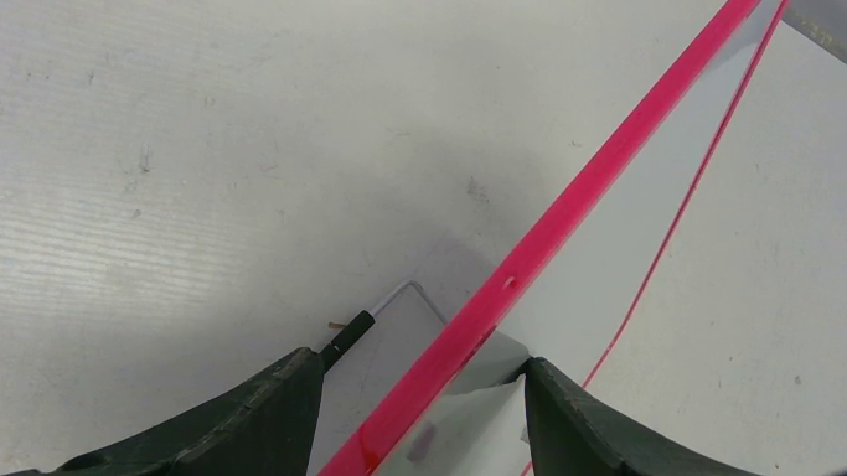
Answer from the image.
If you faced the camera, which of your ears, left or right, would be nearer to the whiteboard at 611,254?
Answer: left
Should the camera swing left or right to bring the whiteboard at 611,254 toward the centre of the view?
Answer: right
